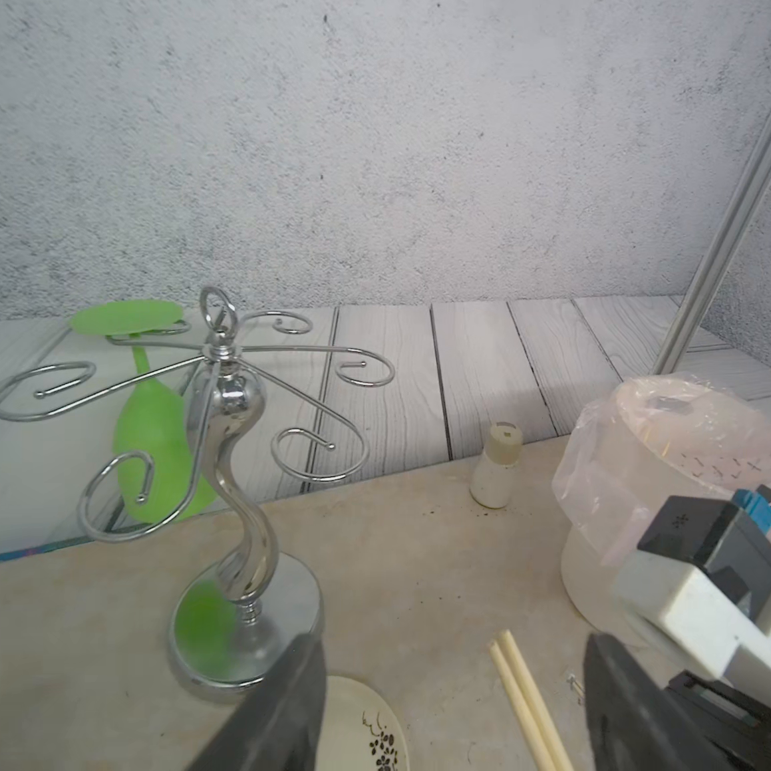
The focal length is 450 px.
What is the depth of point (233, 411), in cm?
30.6
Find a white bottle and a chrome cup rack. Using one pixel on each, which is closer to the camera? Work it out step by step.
White bottle: pixel (501, 466), depth ≈ 60.6 cm
Chrome cup rack: pixel (231, 416), depth ≈ 30.8 cm
Compare the depths: 30.8 < 60.6
Closer to the camera: chrome cup rack
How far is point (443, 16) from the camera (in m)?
0.41
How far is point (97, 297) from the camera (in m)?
0.40
